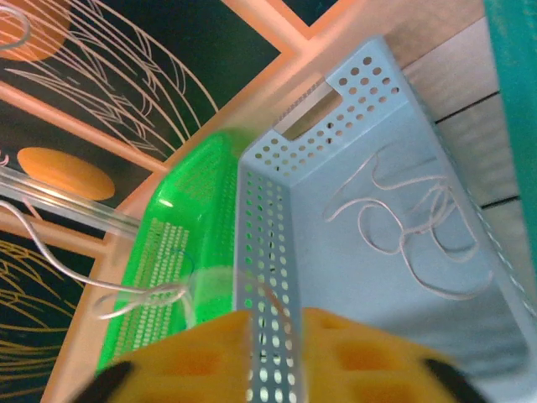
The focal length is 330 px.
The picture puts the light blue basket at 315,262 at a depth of three hundred fifty-four millimetres.
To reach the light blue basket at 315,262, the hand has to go right.
